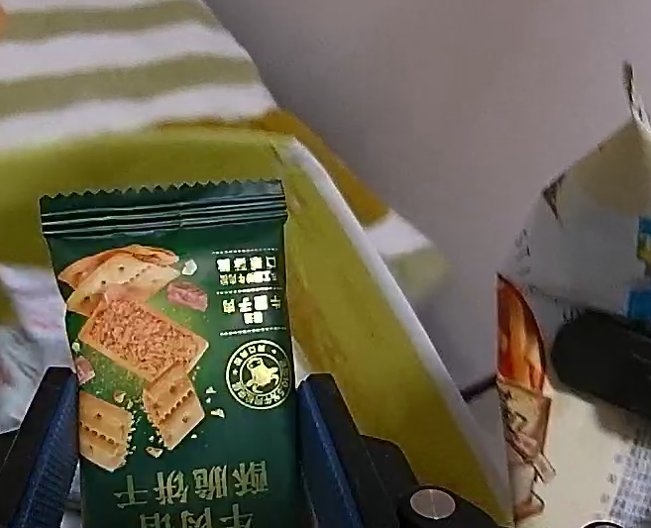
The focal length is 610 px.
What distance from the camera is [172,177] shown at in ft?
1.093

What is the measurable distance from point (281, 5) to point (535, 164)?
56.3 cm

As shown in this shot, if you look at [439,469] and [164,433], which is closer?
[164,433]

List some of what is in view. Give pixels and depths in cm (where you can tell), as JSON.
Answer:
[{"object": "yellow-green snack box", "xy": [398, 310]}, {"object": "dark green biscuit packet", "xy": [180, 408], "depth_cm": 11.5}]

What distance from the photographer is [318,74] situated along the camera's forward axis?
1.016 meters

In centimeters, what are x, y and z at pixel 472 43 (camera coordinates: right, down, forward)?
(21.4, -29.8, 79.2)

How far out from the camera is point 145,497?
0.361 feet

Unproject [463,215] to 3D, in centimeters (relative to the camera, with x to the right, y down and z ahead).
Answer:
(20.1, -6.8, 86.7)

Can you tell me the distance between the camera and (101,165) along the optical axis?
0.304 meters

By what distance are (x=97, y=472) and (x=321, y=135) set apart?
3.173ft

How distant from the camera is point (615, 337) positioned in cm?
12.0

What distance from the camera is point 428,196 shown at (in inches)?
35.63

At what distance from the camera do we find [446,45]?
2.702ft

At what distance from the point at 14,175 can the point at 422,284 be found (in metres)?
0.524

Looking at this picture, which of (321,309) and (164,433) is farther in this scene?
(321,309)

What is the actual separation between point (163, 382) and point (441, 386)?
0.198 metres

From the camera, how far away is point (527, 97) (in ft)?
2.467

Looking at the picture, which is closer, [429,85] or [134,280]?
[134,280]
